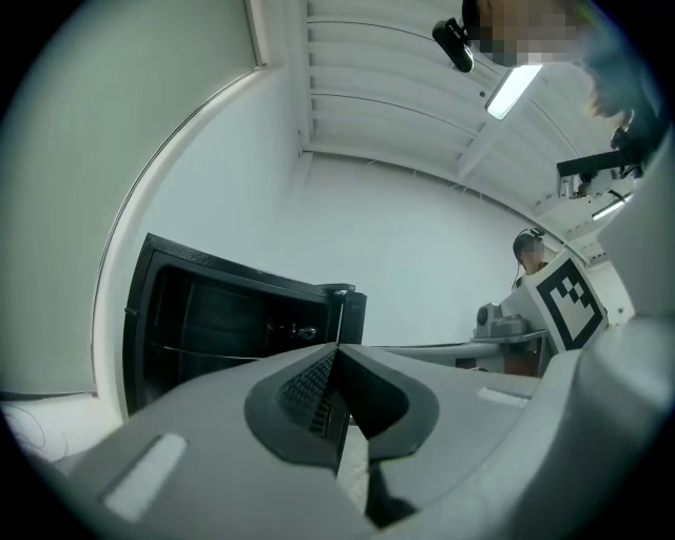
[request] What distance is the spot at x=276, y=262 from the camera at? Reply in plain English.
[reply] The depth of the spot at x=276, y=262 is 1.31 m.
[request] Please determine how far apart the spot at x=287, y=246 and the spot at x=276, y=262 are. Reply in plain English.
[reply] Measured in 3D, the distance from the spot at x=287, y=246 to the spot at x=276, y=262 is 0.17 m.
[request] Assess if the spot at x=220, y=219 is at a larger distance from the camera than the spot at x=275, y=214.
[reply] No
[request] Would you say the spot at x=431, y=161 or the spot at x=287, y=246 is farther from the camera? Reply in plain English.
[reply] Out of the spot at x=431, y=161 and the spot at x=287, y=246, the one further from the camera is the spot at x=431, y=161.
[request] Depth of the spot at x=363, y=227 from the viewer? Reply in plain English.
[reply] Along the camera's viewing axis, the spot at x=363, y=227 is 1.44 m out.
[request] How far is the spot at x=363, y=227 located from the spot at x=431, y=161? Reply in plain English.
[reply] The direct distance between the spot at x=363, y=227 and the spot at x=431, y=161 works out to 1.32 m.
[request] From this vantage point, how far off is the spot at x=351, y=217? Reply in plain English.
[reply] Relative to the camera, the spot at x=351, y=217 sits at a depth of 1.45 m.
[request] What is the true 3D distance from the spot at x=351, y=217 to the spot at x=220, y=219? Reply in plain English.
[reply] The distance from the spot at x=351, y=217 to the spot at x=220, y=219 is 1.08 m.
